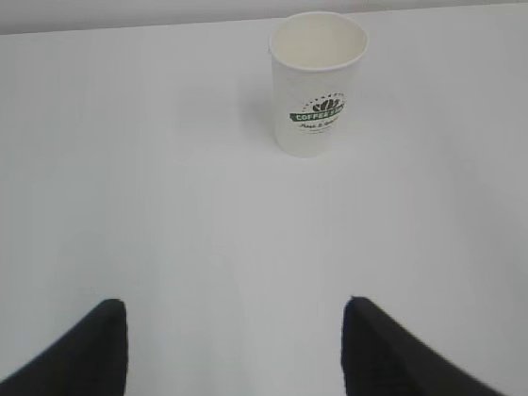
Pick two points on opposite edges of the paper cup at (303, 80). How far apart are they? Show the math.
Physical size ≈ 7.6 cm
Edges: (271, 70), (350, 95)
Size in the image = √((350 − 271)² + (95 − 70)²) = 83 px
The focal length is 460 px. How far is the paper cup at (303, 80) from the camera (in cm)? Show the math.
Depth = focal length × physical size ÷ size in the image = 460 × 7.6 ÷ 83 = 42.1 cm
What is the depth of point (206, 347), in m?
0.359
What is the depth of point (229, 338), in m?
0.362
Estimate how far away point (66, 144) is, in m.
0.494
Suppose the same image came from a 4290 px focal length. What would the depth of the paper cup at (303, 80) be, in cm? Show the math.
Depth = focal length × physical size ÷ size in the image = 4290 × 7.6 ÷ 83 = 392.8 cm
